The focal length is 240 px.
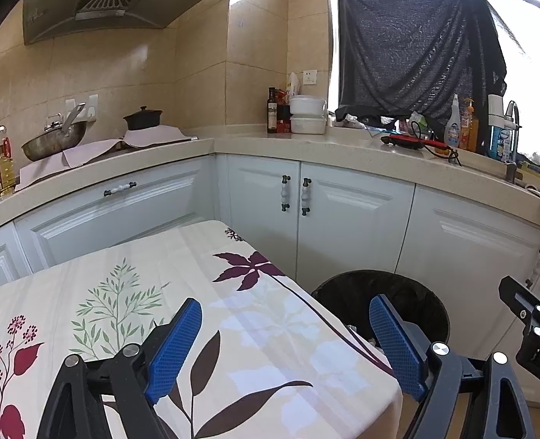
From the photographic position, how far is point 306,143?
2.095ft

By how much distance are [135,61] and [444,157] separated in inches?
59.19

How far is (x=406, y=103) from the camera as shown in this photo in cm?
91.6

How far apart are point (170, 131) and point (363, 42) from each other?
1073mm

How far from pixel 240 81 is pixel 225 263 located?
0.933 meters

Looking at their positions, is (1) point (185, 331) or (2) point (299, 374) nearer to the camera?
(1) point (185, 331)

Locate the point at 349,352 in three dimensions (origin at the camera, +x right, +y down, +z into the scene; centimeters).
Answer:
(8.8, 14.9, 22.6)

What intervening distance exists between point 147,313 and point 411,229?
1.999ft

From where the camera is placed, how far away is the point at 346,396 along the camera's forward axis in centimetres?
17.5

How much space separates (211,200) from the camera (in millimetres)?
981

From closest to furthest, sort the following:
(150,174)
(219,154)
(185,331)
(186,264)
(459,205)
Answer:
(185,331)
(186,264)
(459,205)
(150,174)
(219,154)

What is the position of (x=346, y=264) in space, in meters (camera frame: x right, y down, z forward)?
(0.238, 0.139, 0.704)

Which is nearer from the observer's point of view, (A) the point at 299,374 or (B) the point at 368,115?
(A) the point at 299,374

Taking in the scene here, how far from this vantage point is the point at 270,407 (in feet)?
0.559

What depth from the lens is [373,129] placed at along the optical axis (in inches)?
39.13

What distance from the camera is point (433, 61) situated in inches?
29.40

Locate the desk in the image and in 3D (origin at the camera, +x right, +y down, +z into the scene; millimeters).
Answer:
(100, 272), at (-331, 94, 366)

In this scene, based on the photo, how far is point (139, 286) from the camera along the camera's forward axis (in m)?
0.337
